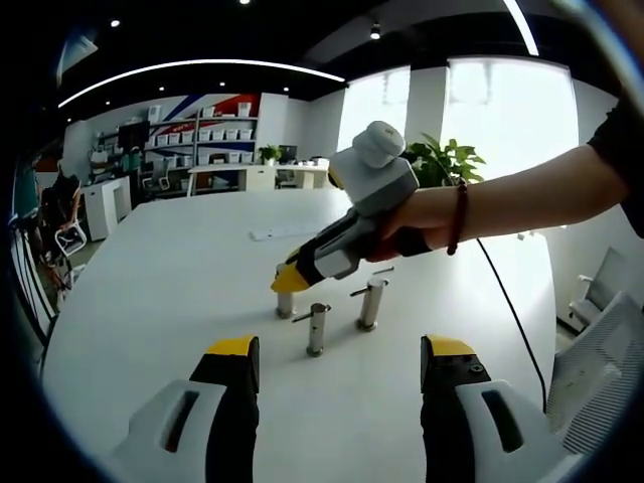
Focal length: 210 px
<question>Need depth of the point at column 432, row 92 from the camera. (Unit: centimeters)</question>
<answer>about 220.0 cm</answer>
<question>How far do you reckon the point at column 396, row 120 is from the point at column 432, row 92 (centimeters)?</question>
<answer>about 89.9 cm</answer>
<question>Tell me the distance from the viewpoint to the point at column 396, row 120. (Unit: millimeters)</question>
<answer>about 3035 mm</answer>
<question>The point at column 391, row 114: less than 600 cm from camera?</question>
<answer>yes</answer>
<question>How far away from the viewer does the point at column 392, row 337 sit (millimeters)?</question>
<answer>about 232 mm</answer>
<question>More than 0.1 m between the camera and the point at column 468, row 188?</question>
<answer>yes</answer>
